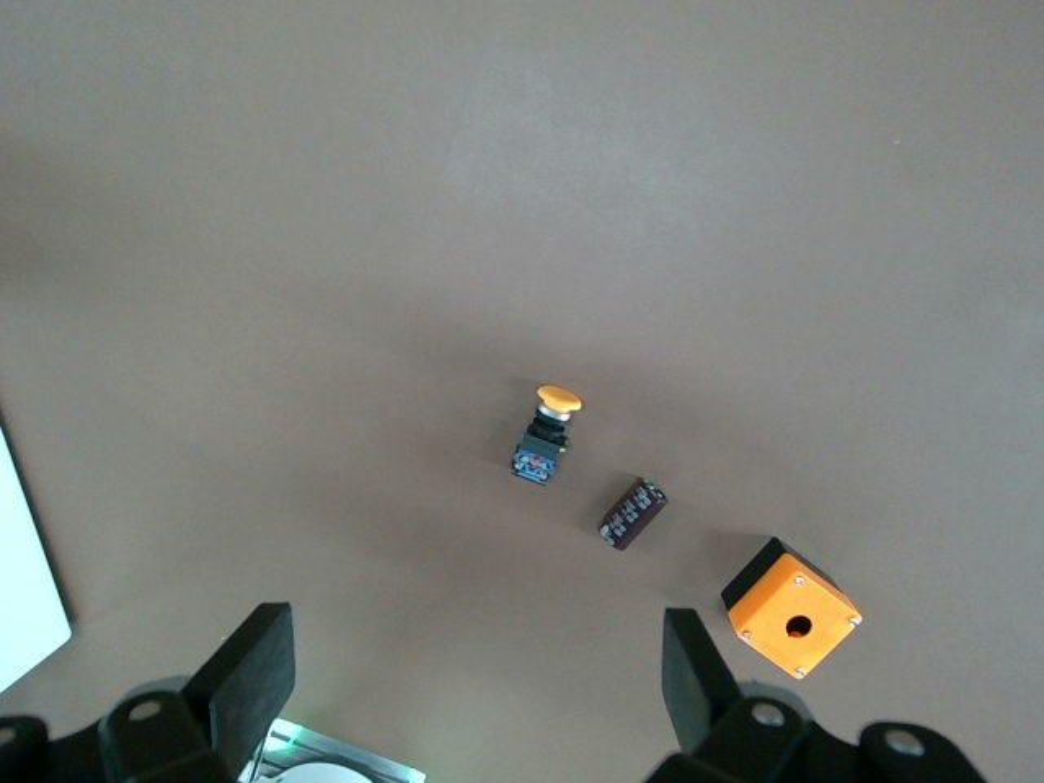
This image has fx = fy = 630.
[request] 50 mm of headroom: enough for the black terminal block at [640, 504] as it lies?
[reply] yes
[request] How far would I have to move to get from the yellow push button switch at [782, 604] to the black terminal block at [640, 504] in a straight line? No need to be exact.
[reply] approx. 140 mm
